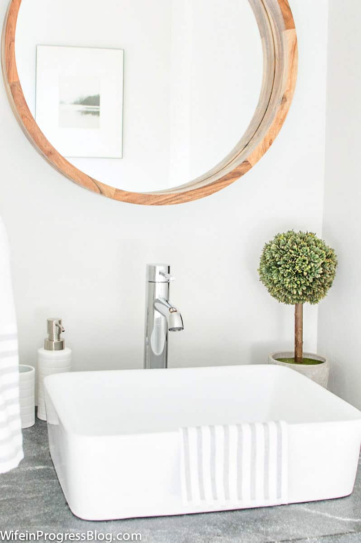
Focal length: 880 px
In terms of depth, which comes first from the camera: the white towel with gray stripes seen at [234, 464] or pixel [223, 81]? white towel with gray stripes seen at [234, 464]
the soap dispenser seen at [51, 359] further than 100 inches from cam No
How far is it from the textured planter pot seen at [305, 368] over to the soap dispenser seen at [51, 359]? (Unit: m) 0.481
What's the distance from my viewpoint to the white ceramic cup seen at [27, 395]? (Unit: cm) 159.9
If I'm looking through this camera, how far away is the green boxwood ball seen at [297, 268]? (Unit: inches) 65.6
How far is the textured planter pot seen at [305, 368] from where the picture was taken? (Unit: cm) 167.7
